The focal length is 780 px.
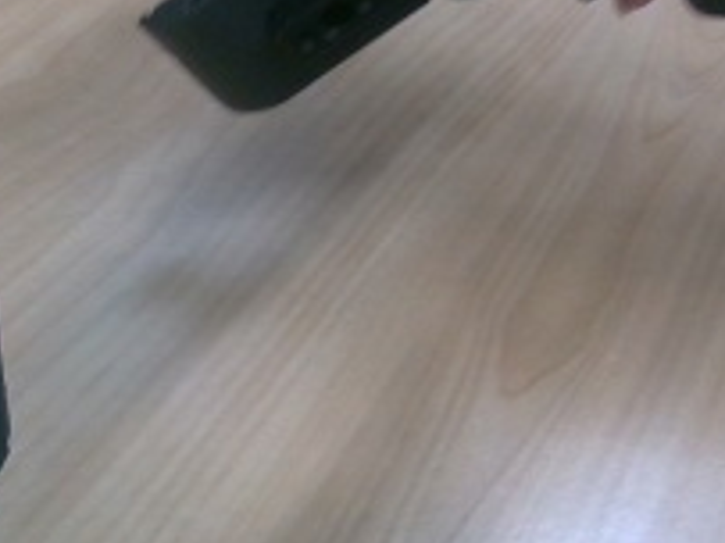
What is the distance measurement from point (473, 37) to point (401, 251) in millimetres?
113

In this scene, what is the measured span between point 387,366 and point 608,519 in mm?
68

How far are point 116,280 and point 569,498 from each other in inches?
5.27

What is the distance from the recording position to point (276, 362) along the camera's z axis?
0.207 meters

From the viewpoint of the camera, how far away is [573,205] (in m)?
0.264

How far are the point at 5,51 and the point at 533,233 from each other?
18.5 centimetres

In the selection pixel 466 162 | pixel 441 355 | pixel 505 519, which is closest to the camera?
pixel 505 519

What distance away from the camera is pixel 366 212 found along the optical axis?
0.244 m

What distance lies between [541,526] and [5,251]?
0.160m

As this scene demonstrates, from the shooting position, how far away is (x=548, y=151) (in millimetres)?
277

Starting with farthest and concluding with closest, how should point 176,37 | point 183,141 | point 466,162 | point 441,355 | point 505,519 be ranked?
1. point 466,162
2. point 183,141
3. point 441,355
4. point 505,519
5. point 176,37

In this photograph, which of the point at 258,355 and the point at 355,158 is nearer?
the point at 258,355

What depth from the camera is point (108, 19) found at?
27.1 cm

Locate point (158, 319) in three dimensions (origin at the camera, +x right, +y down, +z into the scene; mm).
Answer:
(-55, 13, 207)

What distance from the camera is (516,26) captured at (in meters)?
0.315

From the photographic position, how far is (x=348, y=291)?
22.6 centimetres

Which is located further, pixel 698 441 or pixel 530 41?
pixel 530 41

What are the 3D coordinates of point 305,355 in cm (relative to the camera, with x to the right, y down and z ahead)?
(-1.6, 2.3, 21.1)

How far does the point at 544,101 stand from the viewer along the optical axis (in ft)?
0.956

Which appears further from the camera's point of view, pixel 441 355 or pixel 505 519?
pixel 441 355

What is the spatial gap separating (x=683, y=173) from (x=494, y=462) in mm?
141

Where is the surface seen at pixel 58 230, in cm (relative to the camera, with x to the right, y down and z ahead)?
(-8.7, -1.2, 21.6)

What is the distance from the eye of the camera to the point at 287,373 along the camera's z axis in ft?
0.677
